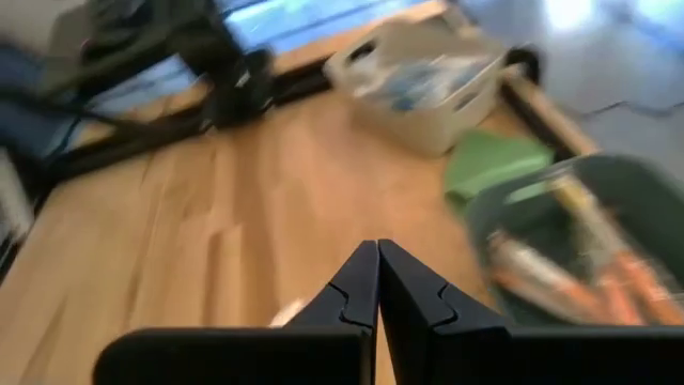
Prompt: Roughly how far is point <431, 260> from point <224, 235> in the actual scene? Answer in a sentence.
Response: I get 9.8 in.

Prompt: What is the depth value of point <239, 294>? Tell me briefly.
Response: Around 14.4 in.

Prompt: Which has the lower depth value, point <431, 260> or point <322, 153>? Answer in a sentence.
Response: I'd say point <431, 260>.

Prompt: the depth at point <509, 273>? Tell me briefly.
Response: Estimated at 11.1 in.

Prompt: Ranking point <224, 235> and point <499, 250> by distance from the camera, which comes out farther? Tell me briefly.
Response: Looks like point <224, 235>.

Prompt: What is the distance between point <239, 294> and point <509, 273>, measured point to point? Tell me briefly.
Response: Roughly 10.4 in.

